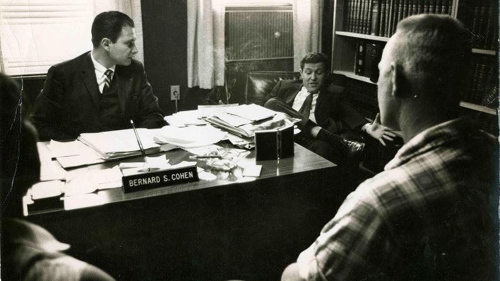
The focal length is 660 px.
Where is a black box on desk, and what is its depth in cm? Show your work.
Position in the image: (274, 143)
Edge pixels: (255, 150), (292, 137)
Apparent size = √((292 - 255)² + (150 - 137)²) = 39 px
True size ≈ 14.7 cm
Depth = focal length · true size / apparent size = 660 · 14.7 / 39 = 248.8 cm
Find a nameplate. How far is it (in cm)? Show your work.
Position in the image: (159, 178)
Edge pixels: (123, 183), (197, 173)
Apparent size = √((197 - 123)² + (183 - 173)²) = 75 px
True size ≈ 25.3 cm
Depth = focal length · true size / apparent size = 660 · 25.3 / 75 = 222.6 cm
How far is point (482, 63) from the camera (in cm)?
302.9
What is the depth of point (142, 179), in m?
2.197
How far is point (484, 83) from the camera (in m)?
3.046
